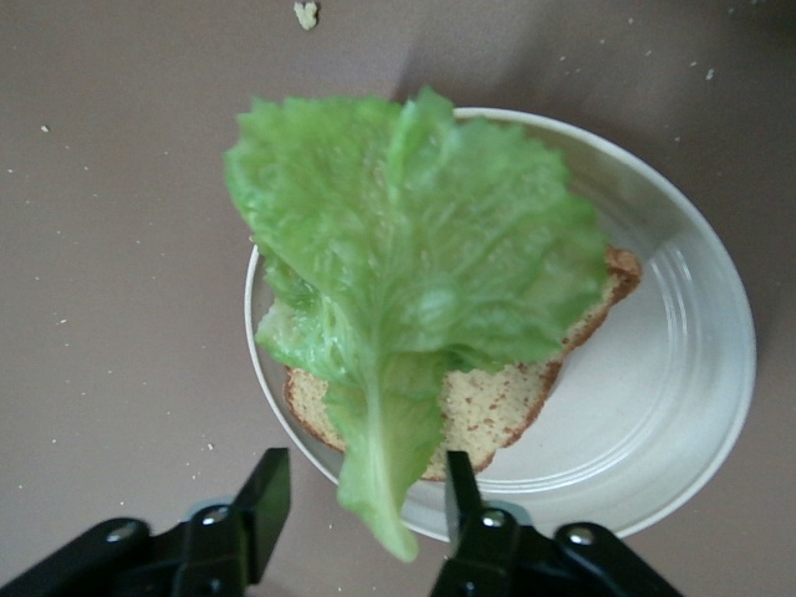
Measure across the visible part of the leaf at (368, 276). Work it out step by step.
Actual span ≈ 10.5 cm
Endpoints: (225, 173), (497, 368)
Span in the image = √((497 - 225)² + (368 - 173)²) = 335 px
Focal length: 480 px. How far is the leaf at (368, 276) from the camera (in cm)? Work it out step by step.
Depth = focal length × actual span / span in the image = 480 × 10.5 / 335 = 15.0 cm
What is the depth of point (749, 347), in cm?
15.8
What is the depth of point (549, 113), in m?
0.17
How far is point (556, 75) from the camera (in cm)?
16.3
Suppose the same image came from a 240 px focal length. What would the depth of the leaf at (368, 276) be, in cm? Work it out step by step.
Depth = focal length × actual span / span in the image = 240 × 10.5 / 335 = 7.5 cm
